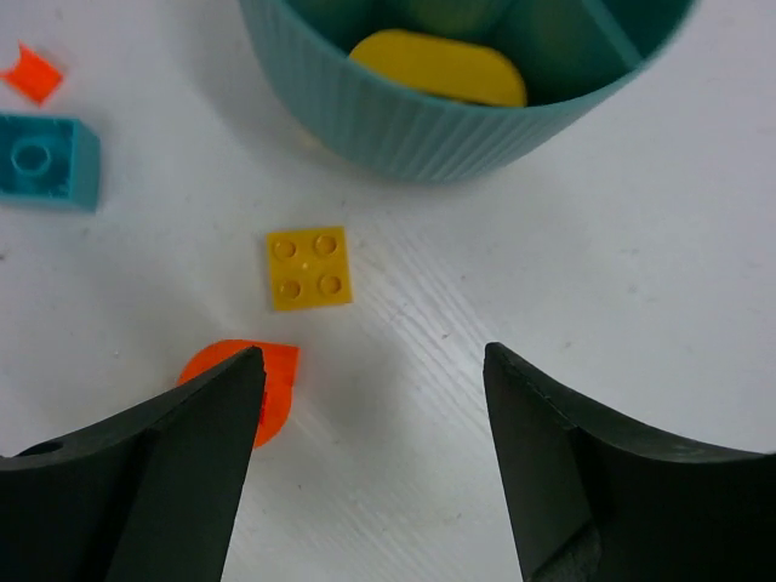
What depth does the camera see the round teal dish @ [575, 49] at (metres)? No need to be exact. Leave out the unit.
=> 0.15
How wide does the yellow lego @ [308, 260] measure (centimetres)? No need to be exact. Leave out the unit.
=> 3
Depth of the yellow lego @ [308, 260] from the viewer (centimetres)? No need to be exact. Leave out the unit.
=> 19
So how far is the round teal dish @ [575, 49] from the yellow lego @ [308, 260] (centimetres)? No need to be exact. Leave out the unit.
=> 12
